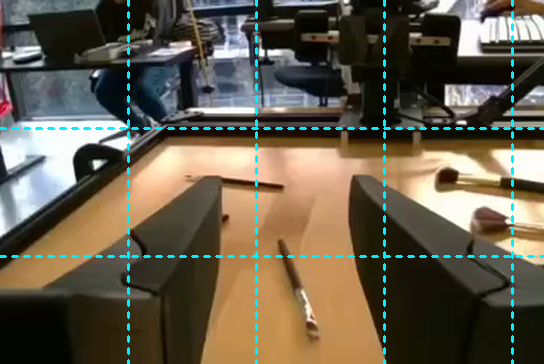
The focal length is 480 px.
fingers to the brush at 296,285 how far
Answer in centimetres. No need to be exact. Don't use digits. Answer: Thirty-two centimetres.
